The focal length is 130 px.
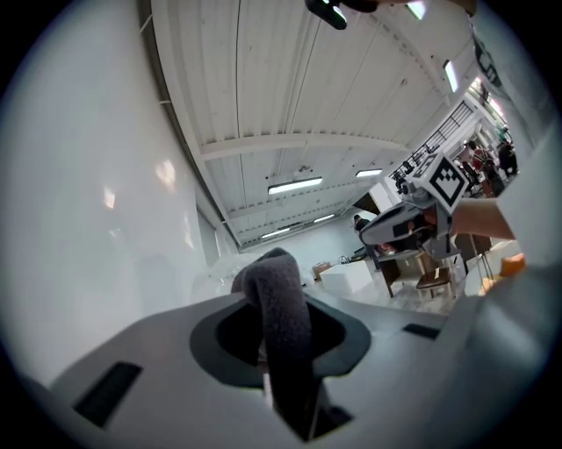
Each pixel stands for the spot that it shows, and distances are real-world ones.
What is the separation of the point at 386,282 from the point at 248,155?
290.3cm

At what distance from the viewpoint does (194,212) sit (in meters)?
1.22

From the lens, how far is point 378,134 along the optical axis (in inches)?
81.97

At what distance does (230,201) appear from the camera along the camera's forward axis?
8.474ft

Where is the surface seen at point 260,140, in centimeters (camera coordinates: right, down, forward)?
(-23.9, -105.1, 147.2)

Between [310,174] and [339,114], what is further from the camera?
[310,174]

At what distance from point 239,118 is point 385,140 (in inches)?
129.28

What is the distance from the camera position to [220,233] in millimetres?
2771

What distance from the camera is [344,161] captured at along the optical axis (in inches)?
107.38

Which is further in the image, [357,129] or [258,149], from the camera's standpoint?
[357,129]

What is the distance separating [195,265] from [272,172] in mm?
1959

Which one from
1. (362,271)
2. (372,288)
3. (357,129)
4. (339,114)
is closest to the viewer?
(339,114)

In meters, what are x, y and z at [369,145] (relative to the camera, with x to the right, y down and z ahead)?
(1.753, -1.568, 2.062)

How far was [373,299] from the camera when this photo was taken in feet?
6.22

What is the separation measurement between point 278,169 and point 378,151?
8.900ft

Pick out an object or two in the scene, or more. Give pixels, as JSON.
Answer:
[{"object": "cloth", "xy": [283, 320]}]

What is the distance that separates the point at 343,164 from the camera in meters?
2.82

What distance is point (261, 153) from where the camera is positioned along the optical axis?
5.900 feet
